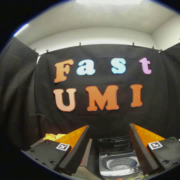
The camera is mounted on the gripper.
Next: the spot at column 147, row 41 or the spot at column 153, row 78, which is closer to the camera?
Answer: The spot at column 153, row 78
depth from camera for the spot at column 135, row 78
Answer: Around 85.7 centimeters
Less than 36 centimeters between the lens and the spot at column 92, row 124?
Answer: No
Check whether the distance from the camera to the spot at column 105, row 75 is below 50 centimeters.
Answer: No
